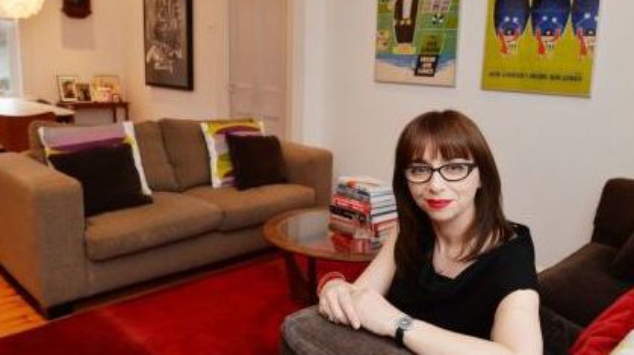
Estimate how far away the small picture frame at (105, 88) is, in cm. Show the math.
Edge pixels: (91, 87), (121, 87)
Real size ≈ 34.6 cm
Apparent size = 121 - 91 = 30 px
Focal length ≈ 540 px
Distance = focal length · real size / apparent size = 540 · 34.6 / 30 = 622.8 cm
